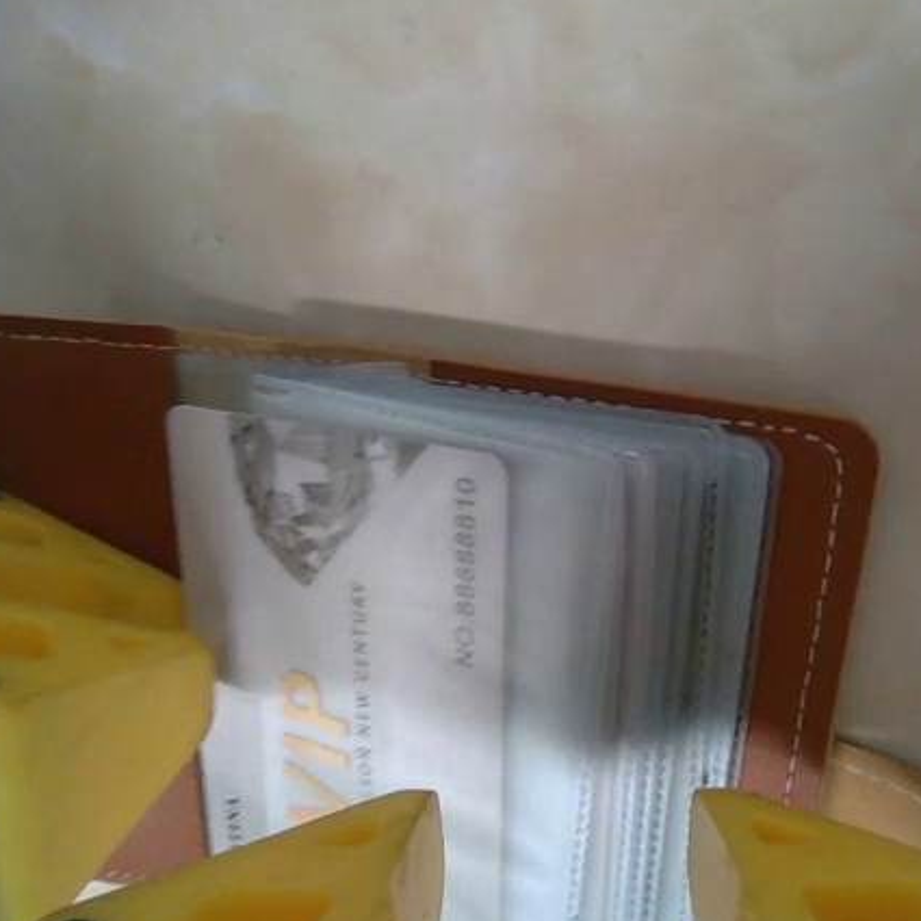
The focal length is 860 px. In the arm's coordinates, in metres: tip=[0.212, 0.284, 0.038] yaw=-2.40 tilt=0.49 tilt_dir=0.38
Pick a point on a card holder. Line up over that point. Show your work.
Card holder: at (44, 410)
Spot straight below the gripper: (621, 758)
Gap right in the picture: about -0.099 m
Gap up in the picture: about 0.037 m
Picture right, in the arm's axes = (cos(yaw), sin(yaw)) = (cos(-2.40), sin(-2.40)) = (-0.737, -0.675)
Picture up, in the arm's axes = (-sin(yaw), cos(yaw)) = (0.675, -0.737)
Move = gap right * picture right + gap up * picture up = -0.099 * (-0.737, -0.675) + 0.037 * (0.675, -0.737) = (0.098, 0.040) m
Target = tip + move = (0.212, 0.284) + (0.098, 0.040) = (0.310, 0.324) m
Length of the move = sqrt(0.098^2 + 0.040^2) = 0.106 m
Already lined up (within 0.02 m)? 0.106 >= 0.02, so no
